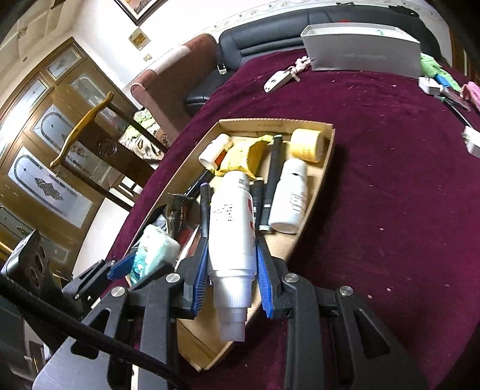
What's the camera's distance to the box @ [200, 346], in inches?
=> about 6.0 inches
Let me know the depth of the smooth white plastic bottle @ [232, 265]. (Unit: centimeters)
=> about 9.4 centimeters
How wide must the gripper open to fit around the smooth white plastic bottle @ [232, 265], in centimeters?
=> about 2.6 centimeters
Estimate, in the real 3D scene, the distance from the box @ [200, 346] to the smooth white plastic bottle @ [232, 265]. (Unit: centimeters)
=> about 14.3 centimeters
